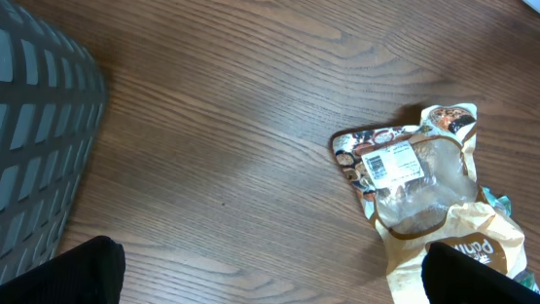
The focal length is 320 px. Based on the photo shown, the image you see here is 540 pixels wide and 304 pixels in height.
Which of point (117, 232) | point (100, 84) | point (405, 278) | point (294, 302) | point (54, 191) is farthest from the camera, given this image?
point (294, 302)

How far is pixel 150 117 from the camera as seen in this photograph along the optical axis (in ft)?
1.08

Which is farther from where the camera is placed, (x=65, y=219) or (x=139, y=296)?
(x=139, y=296)

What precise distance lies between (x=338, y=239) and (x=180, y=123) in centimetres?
22.1

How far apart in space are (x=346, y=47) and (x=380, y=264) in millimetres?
256

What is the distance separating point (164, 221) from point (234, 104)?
148mm

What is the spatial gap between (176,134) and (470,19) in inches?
13.75

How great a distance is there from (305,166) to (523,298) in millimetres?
291

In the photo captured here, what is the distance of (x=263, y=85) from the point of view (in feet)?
1.10

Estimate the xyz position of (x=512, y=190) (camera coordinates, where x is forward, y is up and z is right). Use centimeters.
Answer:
(38.1, -4.7, 29.5)

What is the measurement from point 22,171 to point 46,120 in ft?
0.11

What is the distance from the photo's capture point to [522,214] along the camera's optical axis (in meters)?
0.39

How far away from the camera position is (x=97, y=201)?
1.109ft

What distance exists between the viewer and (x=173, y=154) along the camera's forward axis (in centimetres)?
33.8

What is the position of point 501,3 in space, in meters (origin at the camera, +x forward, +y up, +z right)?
(0.347, 0.167, 0.261)

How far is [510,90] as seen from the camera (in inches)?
14.28

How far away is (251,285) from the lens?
369 mm

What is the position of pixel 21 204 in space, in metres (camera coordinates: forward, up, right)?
(0.204, -0.034, -0.161)

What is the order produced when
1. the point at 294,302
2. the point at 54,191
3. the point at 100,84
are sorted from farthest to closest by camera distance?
the point at 294,302 > the point at 100,84 > the point at 54,191

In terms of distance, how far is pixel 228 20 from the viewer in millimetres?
323

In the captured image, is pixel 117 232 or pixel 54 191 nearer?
pixel 54 191

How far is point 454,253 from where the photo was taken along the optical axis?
0.275 ft

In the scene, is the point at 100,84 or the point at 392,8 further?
the point at 392,8
